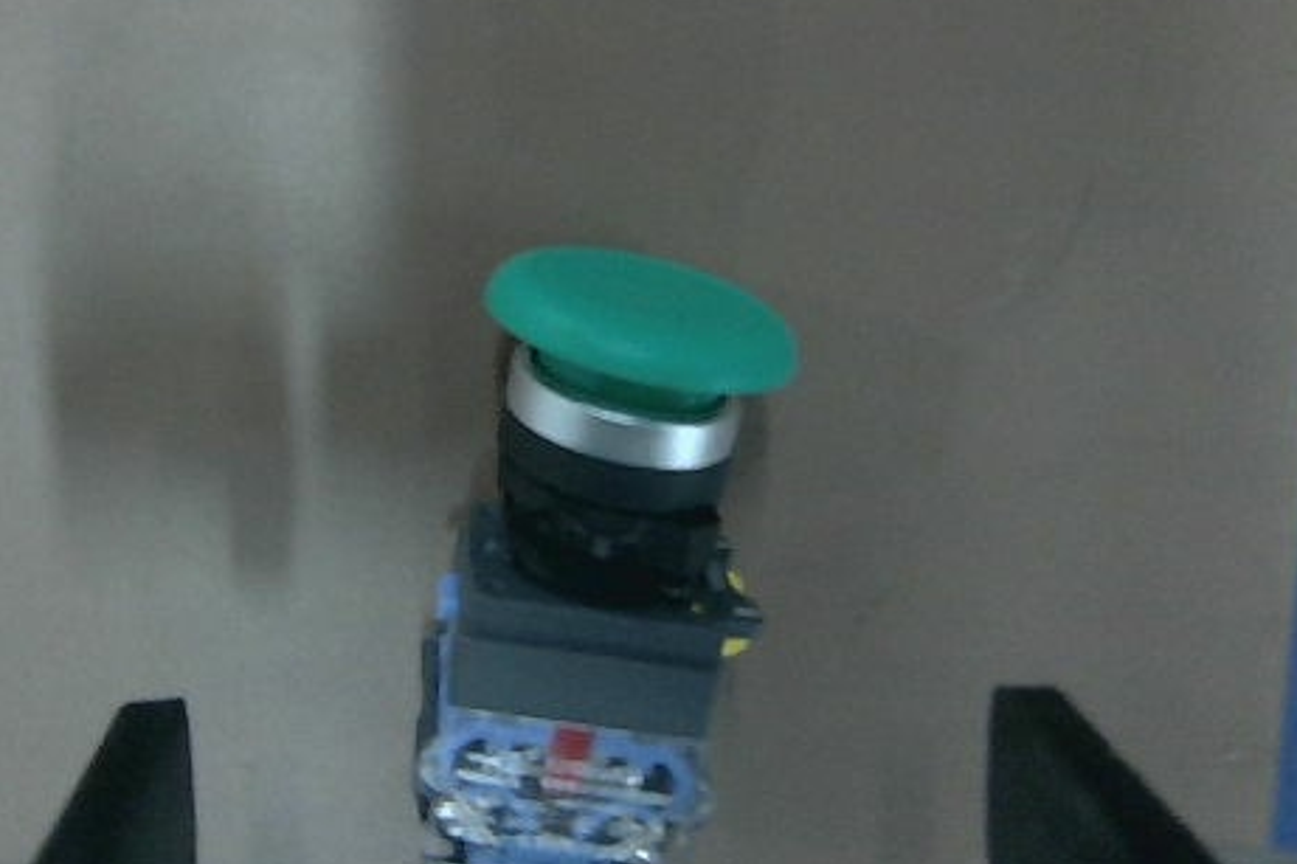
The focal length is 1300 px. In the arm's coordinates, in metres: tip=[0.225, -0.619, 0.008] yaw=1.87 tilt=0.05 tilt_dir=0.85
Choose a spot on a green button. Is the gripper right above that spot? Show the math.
Green button: at (617, 547)
Going straight down, the gripper lands at: (577, 713)
Error right in the image ≈ 0.005 m
Error up in the image ≈ 0.022 m
Image right, in the arm's axes = (cos(yaw), sin(yaw)) = (cos(1.87), sin(1.87)) = (-0.295, 0.956)
Image up, in the arm's axes = (-sin(yaw), cos(yaw)) = (-0.956, -0.295)
Move = error right × image right + error up × image up = 0.005 × (-0.295, 0.956) + 0.022 × (-0.956, -0.295) = (-0.023, -0.002) m
New position = tip + move = (0.225, -0.619) + (-0.023, -0.002) = (0.202, -0.621) m
Length of the move = √((-0.023)² + (-0.002)²) = 0.023 m
Lined up (within 0.02 m)? 0.023 ≥ 0.02, so no
